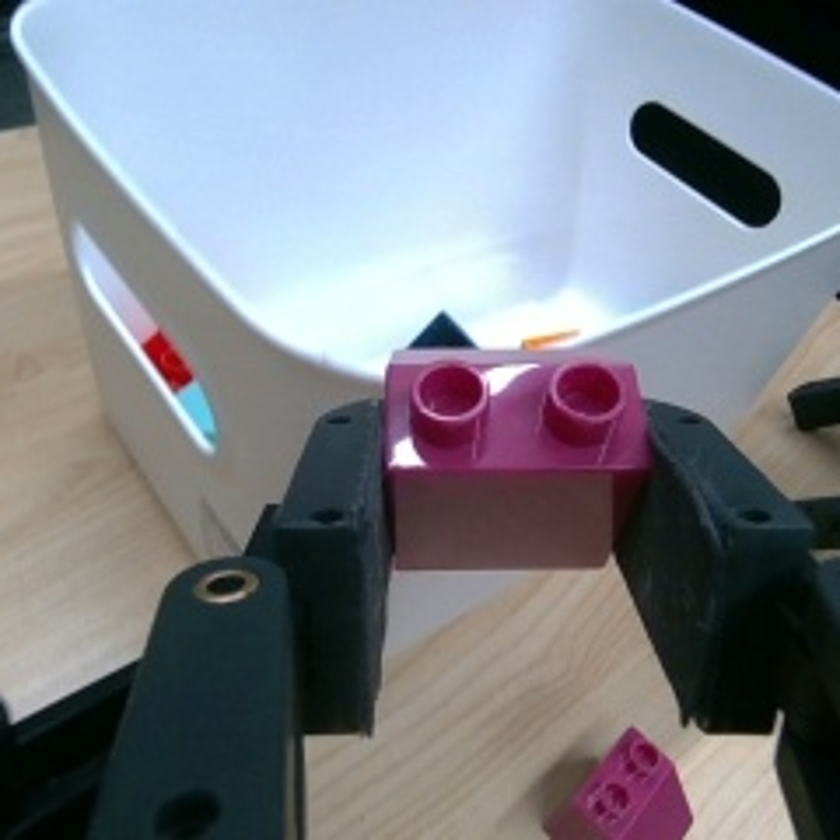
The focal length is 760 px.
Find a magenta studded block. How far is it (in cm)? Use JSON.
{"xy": [516, 425], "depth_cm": 9.5}
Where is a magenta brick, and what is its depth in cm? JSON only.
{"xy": [628, 803], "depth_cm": 20.9}
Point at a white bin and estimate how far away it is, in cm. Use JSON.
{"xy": [344, 166], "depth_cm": 32.0}
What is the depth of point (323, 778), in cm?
22.7
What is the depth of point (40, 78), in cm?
17.7
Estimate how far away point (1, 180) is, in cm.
38.7
